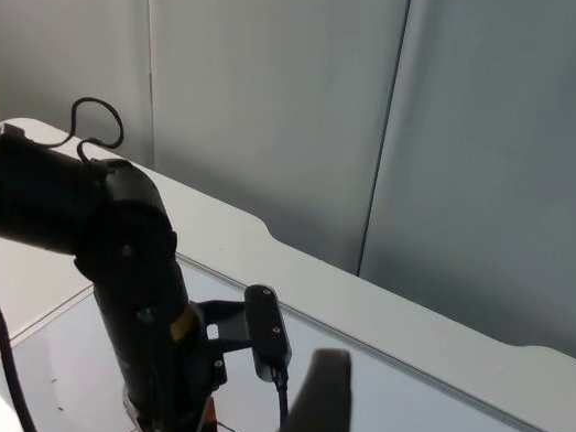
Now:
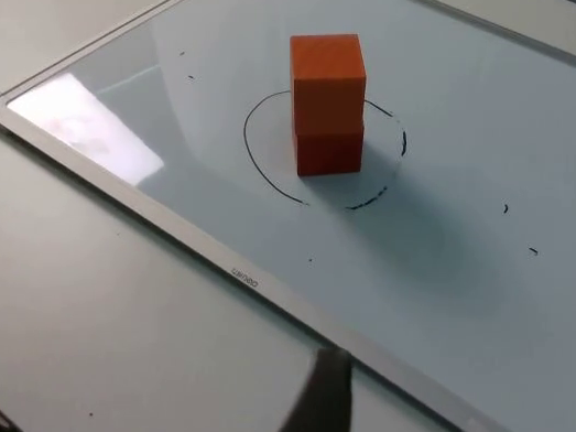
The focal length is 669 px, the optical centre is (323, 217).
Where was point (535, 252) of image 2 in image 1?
out of view
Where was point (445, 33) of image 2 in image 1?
[302, 343]
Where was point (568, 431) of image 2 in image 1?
out of view
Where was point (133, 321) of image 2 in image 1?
out of view
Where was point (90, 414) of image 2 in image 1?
out of view
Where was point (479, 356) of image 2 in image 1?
out of view
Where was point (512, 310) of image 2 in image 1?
out of view
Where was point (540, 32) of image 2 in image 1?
[383, 337]
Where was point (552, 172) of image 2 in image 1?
out of view
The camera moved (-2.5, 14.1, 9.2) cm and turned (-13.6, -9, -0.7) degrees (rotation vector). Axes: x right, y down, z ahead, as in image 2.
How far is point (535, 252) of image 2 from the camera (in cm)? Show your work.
In image 1: out of view, so can't triangulate
Depth: about 48.0 cm
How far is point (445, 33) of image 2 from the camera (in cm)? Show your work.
In image 1: (302, 343)
Lens distortion: small
Corrected for the turn = (302, 343) rotated by (13.6, 9, 0.7) degrees = (407, 183)
Disparity in y = 183 - 33 = 150 px
Pixels from centre = 183 - 217 = -34 px
Depth = (focal length * move down - pixels from centre * move ahead) / disparity = (669 * 14.1 - (-34) * 9.2) / 150 = (9432.9 - (-312.8)) / 150 = 9745.7 / 150 = 65.0 cm
